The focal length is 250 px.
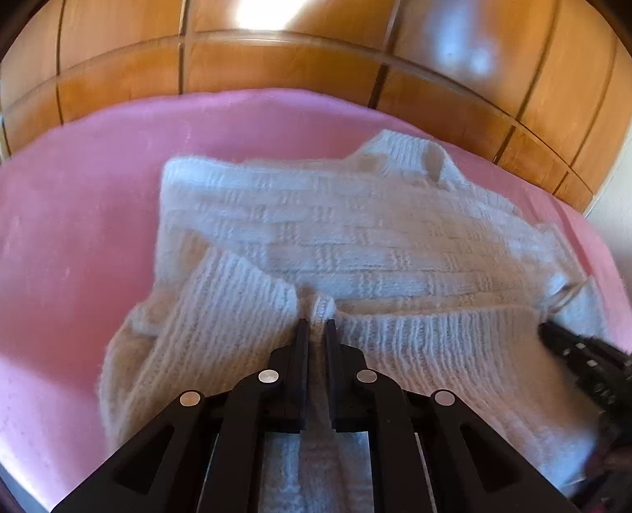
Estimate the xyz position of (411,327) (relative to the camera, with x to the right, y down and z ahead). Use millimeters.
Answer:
(50, 37, 121)

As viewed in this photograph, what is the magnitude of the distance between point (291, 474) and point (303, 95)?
490 millimetres

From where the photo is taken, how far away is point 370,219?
173 mm

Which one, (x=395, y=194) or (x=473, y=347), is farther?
(x=395, y=194)

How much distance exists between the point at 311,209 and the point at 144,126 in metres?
0.296

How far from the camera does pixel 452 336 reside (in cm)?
12.3

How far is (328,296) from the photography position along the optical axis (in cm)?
12.8

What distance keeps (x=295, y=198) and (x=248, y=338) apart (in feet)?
0.353

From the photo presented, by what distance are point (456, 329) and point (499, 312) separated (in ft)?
0.141

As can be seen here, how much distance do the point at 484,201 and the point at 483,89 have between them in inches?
15.83

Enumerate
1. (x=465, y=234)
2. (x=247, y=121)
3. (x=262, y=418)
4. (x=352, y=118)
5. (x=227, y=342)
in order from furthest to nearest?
(x=352, y=118) > (x=247, y=121) > (x=465, y=234) > (x=227, y=342) > (x=262, y=418)

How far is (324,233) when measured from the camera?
0.158 metres

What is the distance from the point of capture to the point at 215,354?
99 millimetres

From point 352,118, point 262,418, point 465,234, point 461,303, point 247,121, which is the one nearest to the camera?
point 262,418

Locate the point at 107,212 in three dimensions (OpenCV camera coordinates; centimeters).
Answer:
(-16.4, -3.7, 14.5)

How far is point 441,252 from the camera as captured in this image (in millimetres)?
162

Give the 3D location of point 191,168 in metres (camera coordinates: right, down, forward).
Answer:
(-0.096, -0.069, 0.169)

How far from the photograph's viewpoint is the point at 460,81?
1.220 feet

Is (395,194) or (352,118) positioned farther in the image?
(352,118)

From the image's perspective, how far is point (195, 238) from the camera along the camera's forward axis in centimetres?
13.8

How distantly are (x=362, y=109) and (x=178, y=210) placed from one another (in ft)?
1.302

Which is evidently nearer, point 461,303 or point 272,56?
point 461,303

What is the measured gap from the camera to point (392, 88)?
1.341 feet
